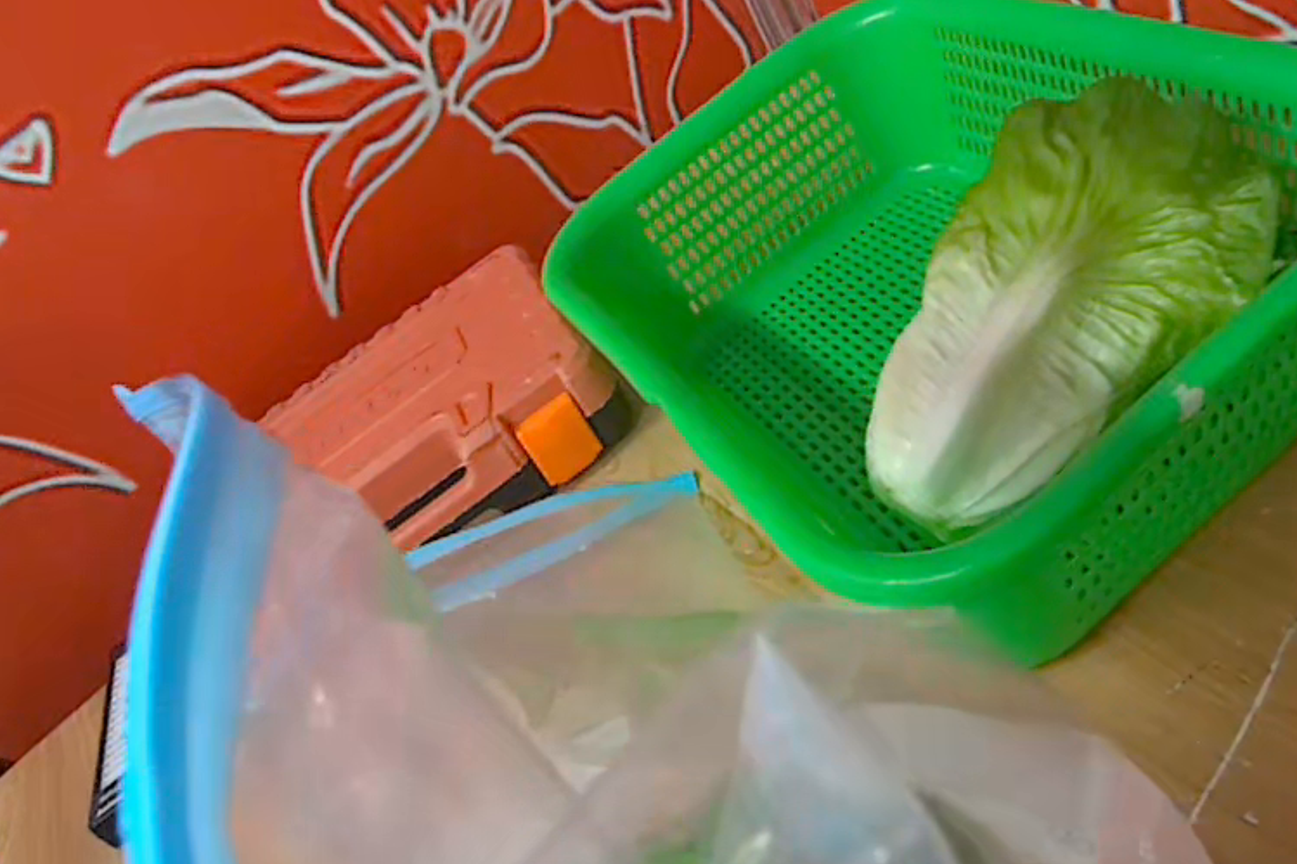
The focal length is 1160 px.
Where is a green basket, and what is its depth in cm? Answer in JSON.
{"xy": [1129, 554], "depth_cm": 40.2}
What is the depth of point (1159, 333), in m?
0.42
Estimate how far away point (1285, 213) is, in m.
0.46
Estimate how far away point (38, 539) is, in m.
0.74
